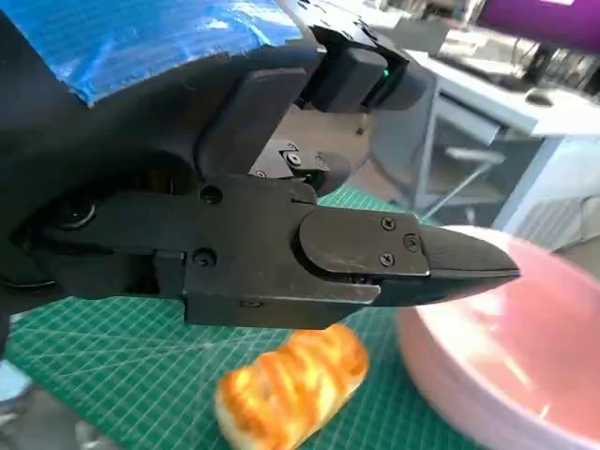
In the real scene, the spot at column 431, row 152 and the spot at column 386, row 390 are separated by 86.9 cm, point to point.
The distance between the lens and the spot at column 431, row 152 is 102.9 cm.
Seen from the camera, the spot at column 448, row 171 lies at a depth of 106.2 cm.
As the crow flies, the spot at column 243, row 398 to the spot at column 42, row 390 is 13.7 cm.
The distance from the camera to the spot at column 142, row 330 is 28.8 cm.
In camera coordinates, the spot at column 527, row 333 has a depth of 32.0 cm.
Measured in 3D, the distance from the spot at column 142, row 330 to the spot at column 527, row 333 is 32.5 cm.
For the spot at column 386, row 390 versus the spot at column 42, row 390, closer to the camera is the spot at column 42, row 390.
